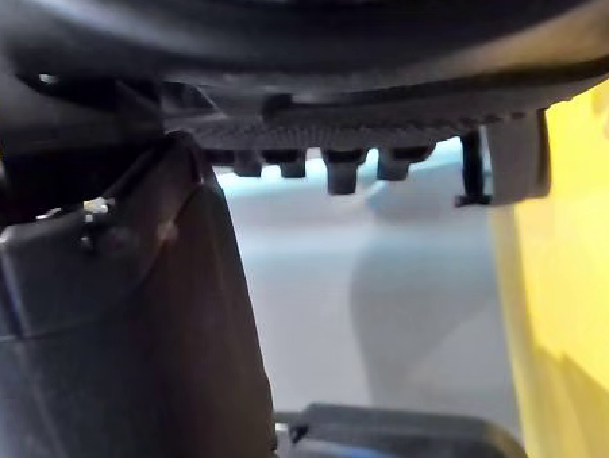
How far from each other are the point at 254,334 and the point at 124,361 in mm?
37

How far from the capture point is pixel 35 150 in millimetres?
60

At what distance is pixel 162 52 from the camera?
0.050 metres

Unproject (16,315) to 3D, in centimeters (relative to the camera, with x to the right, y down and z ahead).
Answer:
(-4.0, 1.2, 5.5)

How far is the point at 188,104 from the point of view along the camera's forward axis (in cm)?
6.7

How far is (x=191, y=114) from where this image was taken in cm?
6.9

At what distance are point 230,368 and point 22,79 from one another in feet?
0.199

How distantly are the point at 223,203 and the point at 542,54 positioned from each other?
0.058 m

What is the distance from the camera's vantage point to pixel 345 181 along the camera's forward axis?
0.118 m

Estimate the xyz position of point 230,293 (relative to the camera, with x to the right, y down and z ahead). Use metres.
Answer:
(-0.015, 0.013, 0.080)

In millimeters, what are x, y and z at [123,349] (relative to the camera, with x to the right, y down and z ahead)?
(-27, 18, 59)

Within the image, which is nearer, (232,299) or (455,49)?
(455,49)

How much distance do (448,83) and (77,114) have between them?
2.22 inches

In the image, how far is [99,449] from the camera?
0.206 feet

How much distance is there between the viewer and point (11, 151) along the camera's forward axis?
5.9 cm

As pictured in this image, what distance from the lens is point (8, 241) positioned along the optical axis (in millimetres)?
53

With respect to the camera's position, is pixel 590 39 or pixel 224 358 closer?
pixel 590 39

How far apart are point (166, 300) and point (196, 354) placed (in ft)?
0.040

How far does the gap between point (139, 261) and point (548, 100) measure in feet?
0.226

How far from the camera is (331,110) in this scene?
0.067 metres
